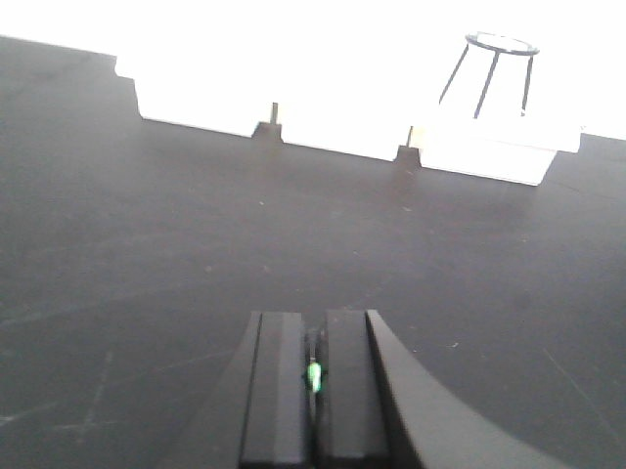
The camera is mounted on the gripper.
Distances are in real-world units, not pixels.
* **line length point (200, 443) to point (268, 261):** 11.5 in
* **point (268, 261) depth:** 14.3 in
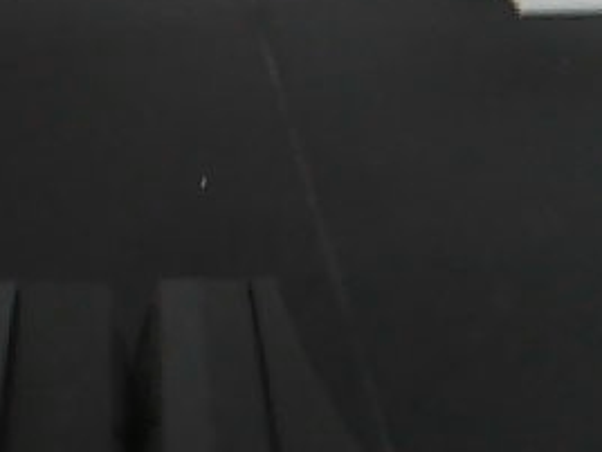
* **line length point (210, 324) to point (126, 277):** 15.0 in
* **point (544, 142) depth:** 22.6 in
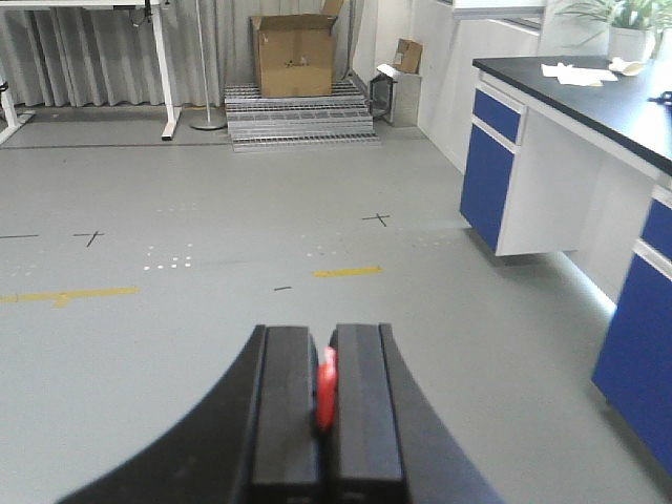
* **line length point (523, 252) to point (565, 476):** 36.1 in
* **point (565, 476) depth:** 49.4 in
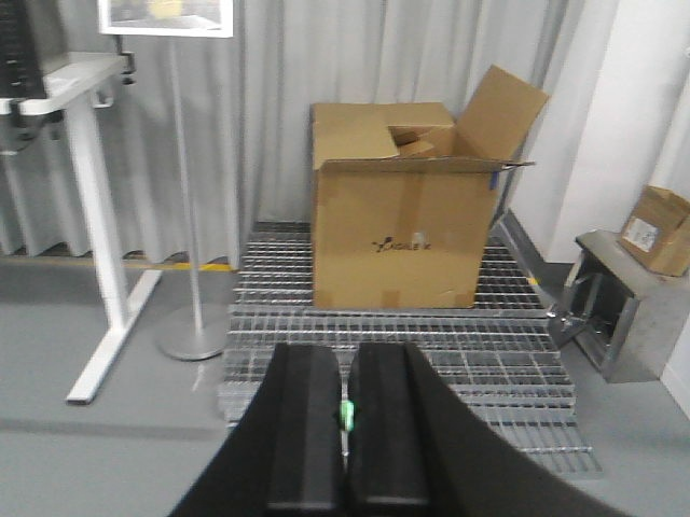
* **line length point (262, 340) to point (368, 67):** 40.2 in
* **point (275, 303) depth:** 63.8 in
